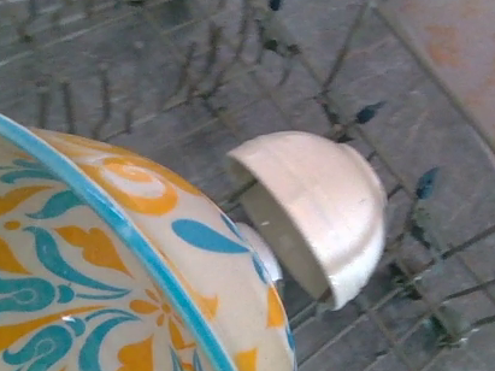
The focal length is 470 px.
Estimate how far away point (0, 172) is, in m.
0.110
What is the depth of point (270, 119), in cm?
41.6
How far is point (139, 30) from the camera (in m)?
0.419
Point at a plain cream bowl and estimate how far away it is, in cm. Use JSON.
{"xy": [317, 208], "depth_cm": 23.8}
